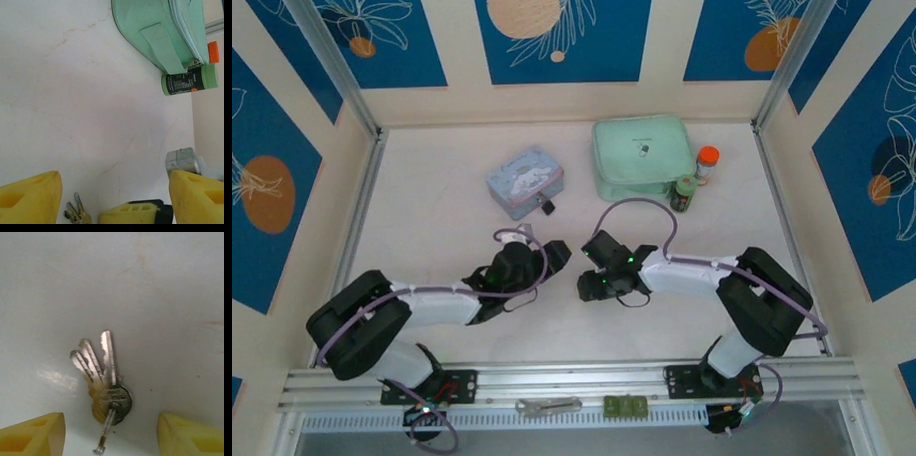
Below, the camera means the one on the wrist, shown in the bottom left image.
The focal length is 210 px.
camera range to the table @ <207, 284>: 8.1 cm
distance from camera to the point at <118, 272>: 8.9 cm
camera range to the point at <197, 267>: 8.1 cm
the table @ <207, 284> ↔ the point at <75, 348> distance: 6.2 cm
the point at <153, 375> camera distance: 9.2 cm
the point at <75, 348> depth estimate: 9.9 cm
distance from camera to the point at <85, 263>: 9.2 cm
